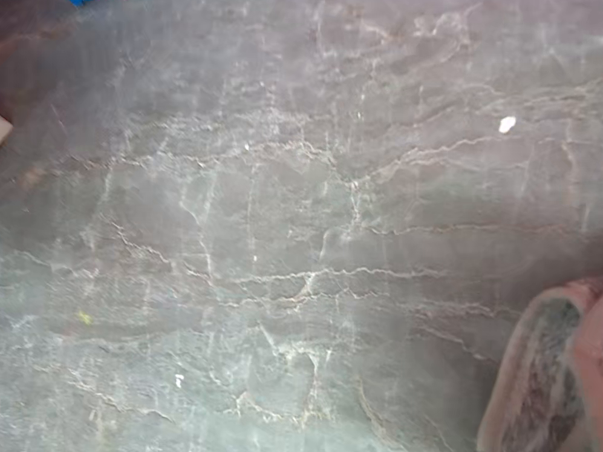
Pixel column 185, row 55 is 0 centimetres above the floor.
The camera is 17 centimetres above the floor.
